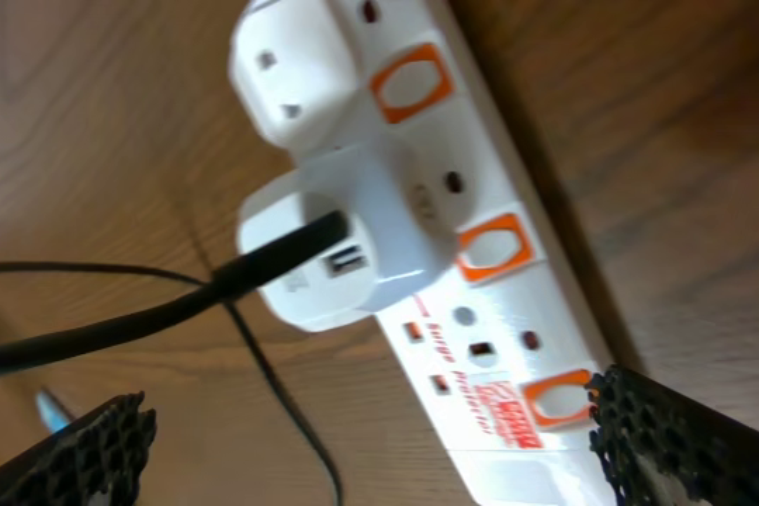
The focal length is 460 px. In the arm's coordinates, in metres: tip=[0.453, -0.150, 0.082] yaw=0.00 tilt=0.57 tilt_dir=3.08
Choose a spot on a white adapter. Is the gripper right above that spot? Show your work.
White adapter: at (394, 255)
Going straight down, the gripper lands at: (464, 293)
Gap right in the image ≈ -0.009 m
Gap up in the image ≈ 0.023 m
Image right, in the arm's axes = (cos(yaw), sin(yaw)) = (cos(0.00), sin(0.00)) = (1.000, 0.000)
Image up, in the arm's axes = (-sin(yaw), cos(yaw)) = (0.000, 1.000)
Move = gap right × image right + gap up × image up = -0.009 × (1.000, 0.000) + 0.023 × (0.000, 1.000) = (-0.009, 0.023) m
New position = tip + move = (0.453, -0.150) + (-0.009, 0.023) = (0.444, -0.127) m
Distance to move = √((-0.009)² + 0.023²) = 0.025 m
Lined up (within 0.02 m)? 0.025 ≥ 0.02, so no
